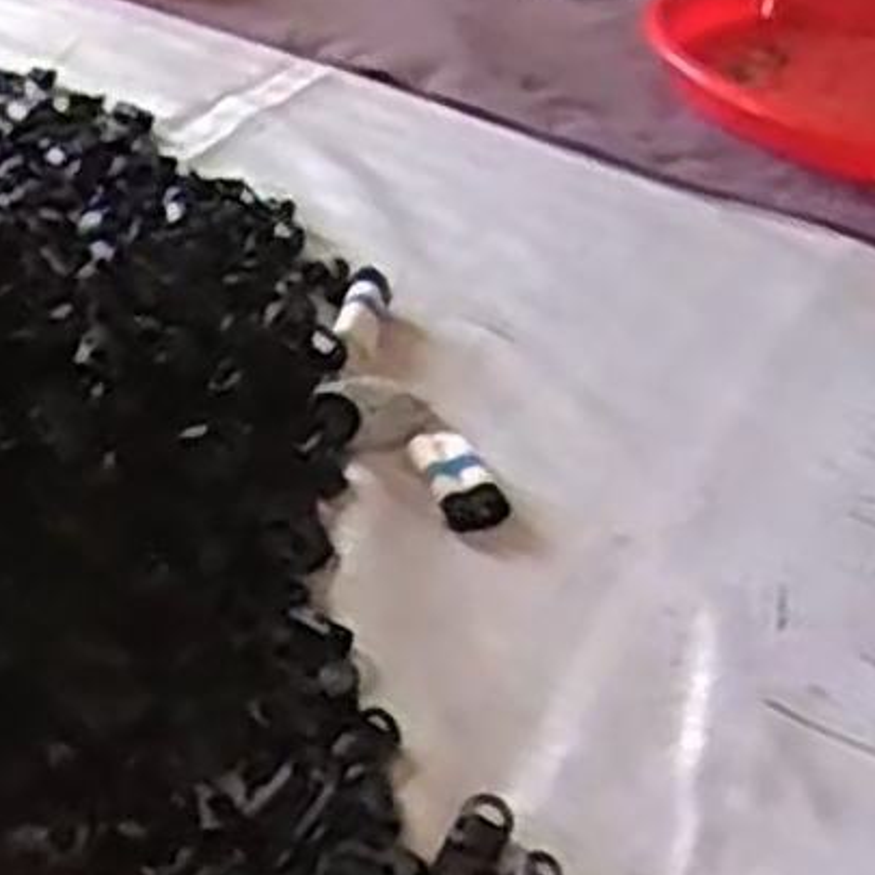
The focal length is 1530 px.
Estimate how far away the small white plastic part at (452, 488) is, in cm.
50.5
